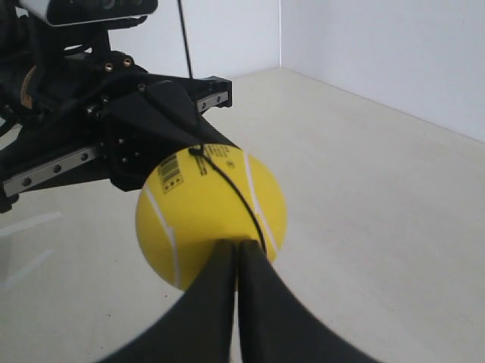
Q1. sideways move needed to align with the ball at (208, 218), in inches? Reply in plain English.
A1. Just about 0.4 in to the left.

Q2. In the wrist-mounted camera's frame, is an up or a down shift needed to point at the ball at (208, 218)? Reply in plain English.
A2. Nudge it up.

